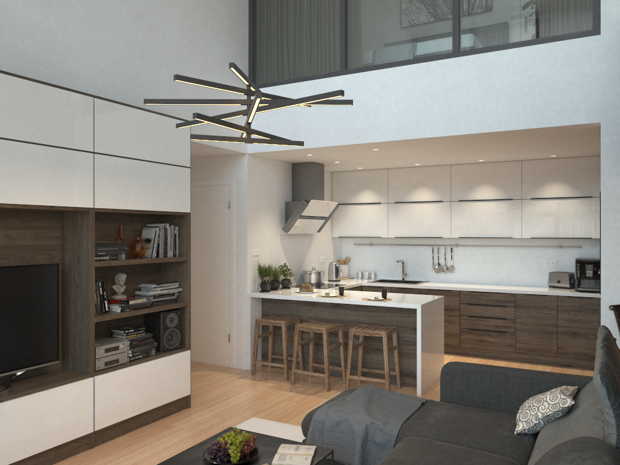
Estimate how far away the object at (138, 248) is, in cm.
432.7
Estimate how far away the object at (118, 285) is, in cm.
427.7
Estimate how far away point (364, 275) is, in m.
7.736
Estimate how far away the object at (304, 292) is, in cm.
602.3
